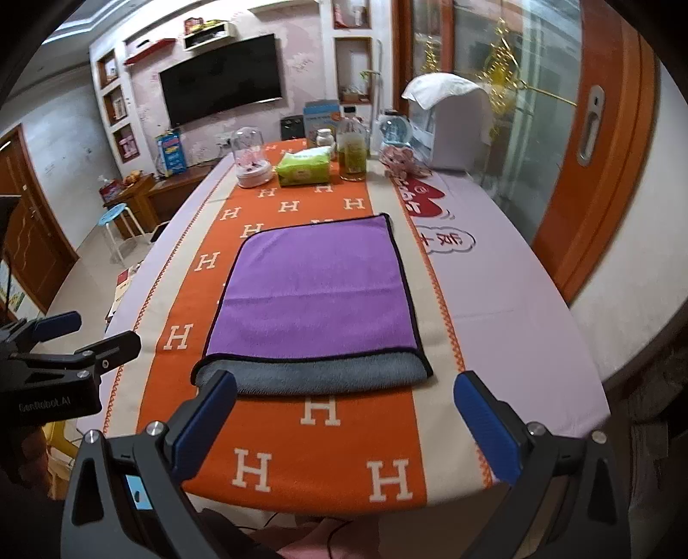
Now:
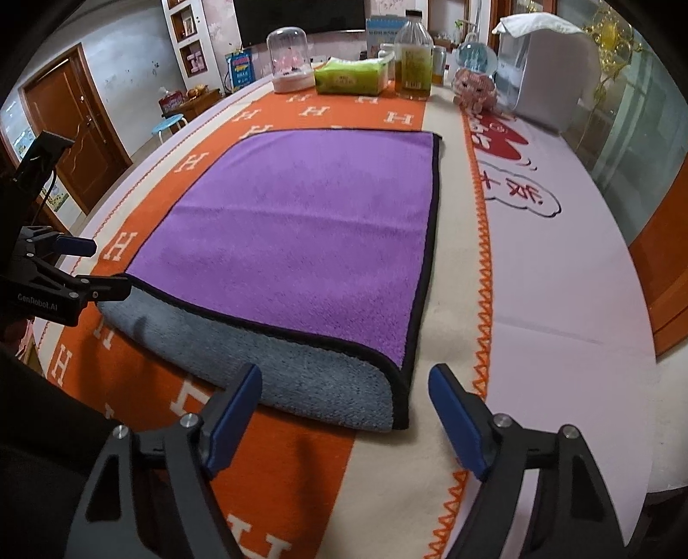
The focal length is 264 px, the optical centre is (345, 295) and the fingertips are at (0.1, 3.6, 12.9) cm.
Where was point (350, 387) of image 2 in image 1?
[402, 366]
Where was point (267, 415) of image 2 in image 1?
[365, 397]
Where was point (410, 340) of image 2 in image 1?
[416, 339]
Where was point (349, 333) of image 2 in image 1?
[389, 344]
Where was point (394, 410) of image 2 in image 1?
[425, 368]
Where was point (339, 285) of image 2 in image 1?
[373, 324]
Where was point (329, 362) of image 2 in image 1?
[387, 359]
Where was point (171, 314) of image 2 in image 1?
[278, 368]
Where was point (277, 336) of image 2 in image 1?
[355, 357]
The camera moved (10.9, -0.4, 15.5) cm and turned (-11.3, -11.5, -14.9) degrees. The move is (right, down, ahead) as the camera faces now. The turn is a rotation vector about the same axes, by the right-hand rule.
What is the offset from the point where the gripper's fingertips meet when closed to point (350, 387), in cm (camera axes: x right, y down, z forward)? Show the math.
Match in image 1: (402, 366)
Lens distortion: small
Corrected for the turn = (402, 366) rotated by (11.3, 11.5, 14.9) degrees = (442, 335)
Parallax in x = 442 - 350 = 92 px
Pixels from centre = 442 - 345 = 97 px
Depth = (focal length * move right - pixels from centre * move ahead) / parallax = (264 * 10.9 - 97 * 15.5) / 92 = (2877.6 - 1503.5) / 92 = 1374.1 / 92 = 14.9 cm
Right of the camera ~ 0.3 cm
Down from the camera ~ 5.5 cm
From the fingertips = (right, down, depth) - fingertips = (0.3, 5.5, 14.9) - (0.1, 3.6, 12.9) = (0.2, 1.9, 2.0) cm
Between the fingers? no
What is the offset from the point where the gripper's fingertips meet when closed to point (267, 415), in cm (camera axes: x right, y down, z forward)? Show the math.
Match in image 1: (365, 397)
Lens distortion: large, but it mostly cancels out here
Corrected for the turn = (365, 397) rotated by (11.3, 11.5, 14.9) degrees = (397, 351)
Parallax in x = 397 - 267 = 130 px
Pixels from centre = 397 - 345 = 52 px
Depth = (focal length * move right - pixels from centre * move ahead) / parallax = (264 * 10.9 - 52 * 15.5) / 130 = (2877.6 - 806) / 130 = 2071.6 / 130 = 15.9 cm
Right of the camera ~ -5.3 cm
Down from the camera ~ 8.0 cm
From the fingertips = (right, down, depth) - fingertips = (-5.3, 8.0, 15.9) - (0.1, 3.6, 12.9) = (-5.4, 4.4, 3.0) cm
Between the fingers? no
